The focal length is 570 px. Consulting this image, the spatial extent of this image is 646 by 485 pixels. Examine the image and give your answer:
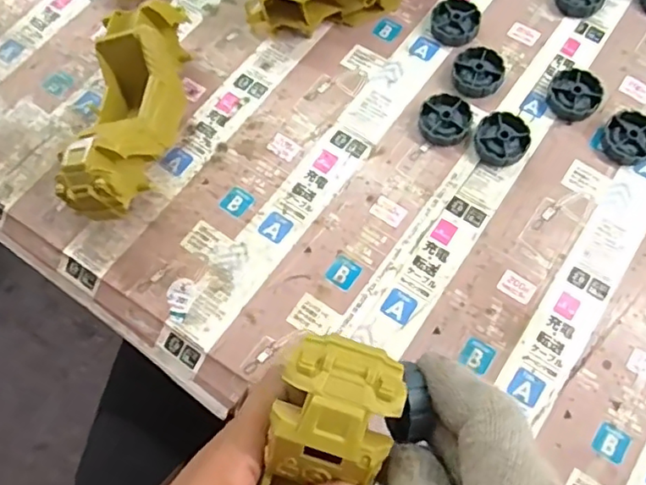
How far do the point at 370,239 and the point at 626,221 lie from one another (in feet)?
0.594

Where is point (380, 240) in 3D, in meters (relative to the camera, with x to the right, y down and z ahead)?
(0.040, -0.001, 0.395)

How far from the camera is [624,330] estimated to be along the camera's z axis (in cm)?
35.9

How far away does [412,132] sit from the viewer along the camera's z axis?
0.426m

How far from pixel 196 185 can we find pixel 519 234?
0.236 m

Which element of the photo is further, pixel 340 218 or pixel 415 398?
pixel 340 218

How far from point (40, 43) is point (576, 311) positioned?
47.9 cm

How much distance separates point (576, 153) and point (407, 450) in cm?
26.8

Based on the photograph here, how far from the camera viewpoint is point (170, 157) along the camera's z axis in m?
0.444

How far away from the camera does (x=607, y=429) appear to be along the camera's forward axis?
1.108 feet

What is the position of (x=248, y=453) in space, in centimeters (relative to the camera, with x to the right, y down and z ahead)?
(-3.4, 9.6, 26.1)

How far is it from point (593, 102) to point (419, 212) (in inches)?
6.10

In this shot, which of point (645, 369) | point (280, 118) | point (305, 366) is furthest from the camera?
point (280, 118)

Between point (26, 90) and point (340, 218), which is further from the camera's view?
point (26, 90)

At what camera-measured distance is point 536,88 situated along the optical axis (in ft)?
1.415

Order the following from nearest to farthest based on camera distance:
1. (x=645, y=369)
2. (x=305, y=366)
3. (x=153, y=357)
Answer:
(x=305, y=366) → (x=645, y=369) → (x=153, y=357)

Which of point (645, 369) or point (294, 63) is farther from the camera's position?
point (294, 63)

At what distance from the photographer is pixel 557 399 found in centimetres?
34.6

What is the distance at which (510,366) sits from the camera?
35.5 cm

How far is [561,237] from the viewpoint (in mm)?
386

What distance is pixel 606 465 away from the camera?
1.087 ft

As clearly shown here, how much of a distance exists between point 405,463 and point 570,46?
357 mm

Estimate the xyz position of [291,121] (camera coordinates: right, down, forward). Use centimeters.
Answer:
(-2.3, -9.2, 44.2)
